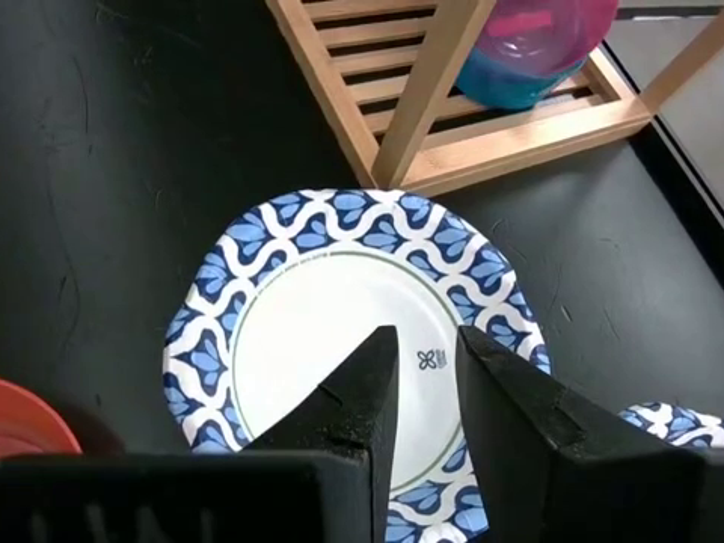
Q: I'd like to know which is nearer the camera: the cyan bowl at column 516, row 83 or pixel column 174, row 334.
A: pixel column 174, row 334
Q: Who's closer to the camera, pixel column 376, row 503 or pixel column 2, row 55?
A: pixel column 376, row 503
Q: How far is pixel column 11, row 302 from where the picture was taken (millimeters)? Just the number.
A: 246
